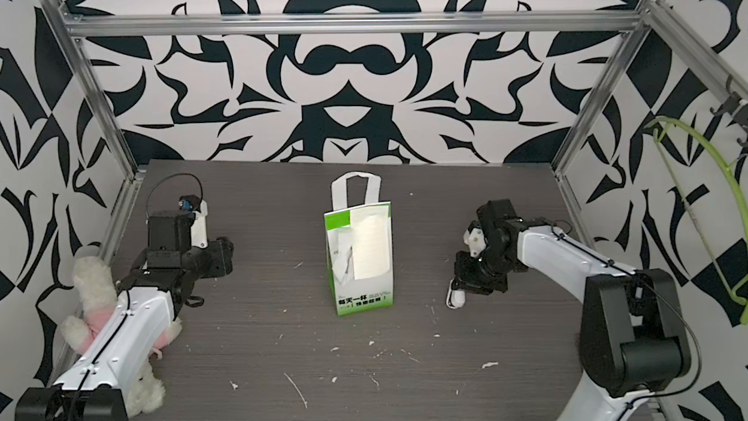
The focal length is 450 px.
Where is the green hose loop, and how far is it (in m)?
(656, 121), 0.909 m
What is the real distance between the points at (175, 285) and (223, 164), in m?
0.67
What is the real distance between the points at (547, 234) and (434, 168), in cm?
61.0
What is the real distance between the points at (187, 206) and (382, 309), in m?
0.45
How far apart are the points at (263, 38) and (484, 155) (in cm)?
67.2
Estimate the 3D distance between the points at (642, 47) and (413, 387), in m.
0.86
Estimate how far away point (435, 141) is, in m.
1.22
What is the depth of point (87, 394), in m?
0.43
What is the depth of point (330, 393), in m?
0.86
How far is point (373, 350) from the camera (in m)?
0.91
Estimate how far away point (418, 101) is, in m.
1.12
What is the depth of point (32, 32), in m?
0.88
